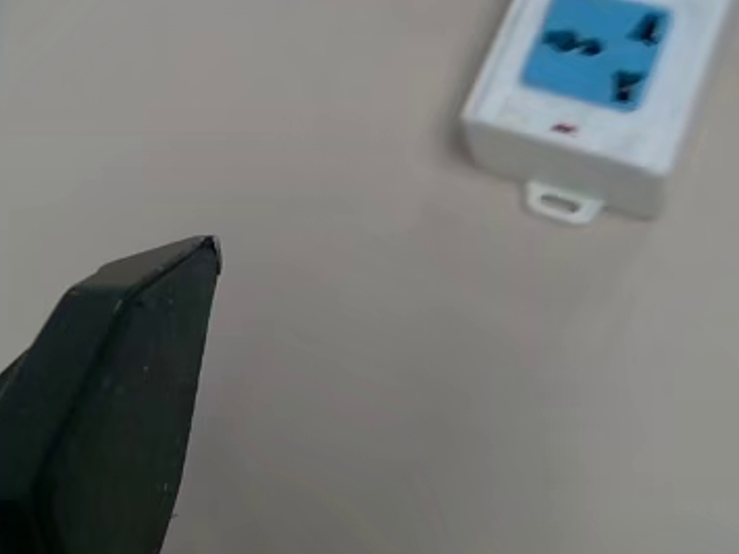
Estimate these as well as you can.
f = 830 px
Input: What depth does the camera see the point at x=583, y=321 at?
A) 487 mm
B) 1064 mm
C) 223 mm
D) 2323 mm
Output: C)
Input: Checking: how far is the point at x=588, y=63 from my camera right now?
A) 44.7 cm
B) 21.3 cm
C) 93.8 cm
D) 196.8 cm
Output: B)
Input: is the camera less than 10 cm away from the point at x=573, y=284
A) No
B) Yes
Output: A)
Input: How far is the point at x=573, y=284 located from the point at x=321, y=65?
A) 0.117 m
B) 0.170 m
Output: A)
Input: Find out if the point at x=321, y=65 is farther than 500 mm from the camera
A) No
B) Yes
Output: A)
